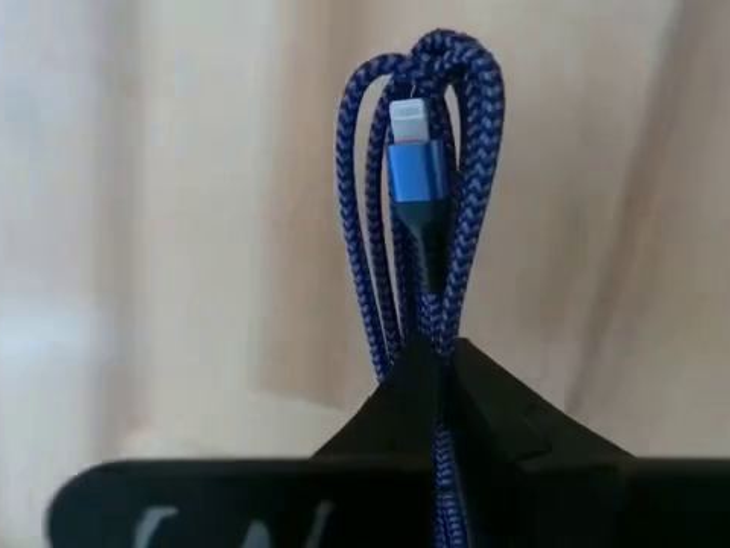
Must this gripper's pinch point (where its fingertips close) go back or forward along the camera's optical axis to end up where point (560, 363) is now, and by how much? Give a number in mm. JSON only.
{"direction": "forward", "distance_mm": 25}

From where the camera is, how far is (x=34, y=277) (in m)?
0.179

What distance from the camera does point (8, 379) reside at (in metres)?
0.194

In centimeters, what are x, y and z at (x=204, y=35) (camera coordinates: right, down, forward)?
(-4.5, -6.7, 14.2)

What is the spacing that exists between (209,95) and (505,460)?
130 millimetres

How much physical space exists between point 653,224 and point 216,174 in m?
0.122

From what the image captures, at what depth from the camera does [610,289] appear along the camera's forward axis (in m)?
0.126

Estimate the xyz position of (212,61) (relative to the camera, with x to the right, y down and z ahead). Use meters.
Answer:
(-0.043, -0.060, 0.143)

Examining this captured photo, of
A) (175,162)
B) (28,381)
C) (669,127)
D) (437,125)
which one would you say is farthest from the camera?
(28,381)

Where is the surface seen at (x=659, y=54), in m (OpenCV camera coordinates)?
(0.070, -0.052, 0.111)

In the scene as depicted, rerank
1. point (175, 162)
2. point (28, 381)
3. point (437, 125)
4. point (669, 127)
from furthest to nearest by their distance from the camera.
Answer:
point (28, 381) → point (175, 162) → point (669, 127) → point (437, 125)

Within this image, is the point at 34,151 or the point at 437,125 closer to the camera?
the point at 437,125

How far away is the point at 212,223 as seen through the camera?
0.507ft

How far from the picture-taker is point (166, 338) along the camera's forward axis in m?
0.169

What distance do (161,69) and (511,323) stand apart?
125 mm

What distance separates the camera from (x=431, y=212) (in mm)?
93

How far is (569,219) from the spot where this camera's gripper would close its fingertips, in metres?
0.052

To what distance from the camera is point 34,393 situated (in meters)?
0.192

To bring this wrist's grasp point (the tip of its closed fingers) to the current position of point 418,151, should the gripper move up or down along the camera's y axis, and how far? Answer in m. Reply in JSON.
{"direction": "up", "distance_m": 0.043}

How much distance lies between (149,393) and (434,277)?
125 mm

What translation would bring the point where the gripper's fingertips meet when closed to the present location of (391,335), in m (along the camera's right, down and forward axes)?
(-0.011, -0.006, 0.002)

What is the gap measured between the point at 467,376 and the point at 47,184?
0.156 m

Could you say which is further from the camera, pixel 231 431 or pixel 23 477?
pixel 23 477

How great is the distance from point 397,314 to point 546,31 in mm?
78

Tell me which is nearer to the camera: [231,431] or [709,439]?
[709,439]

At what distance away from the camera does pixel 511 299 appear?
0.134m

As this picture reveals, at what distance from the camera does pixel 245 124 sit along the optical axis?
0.474ft
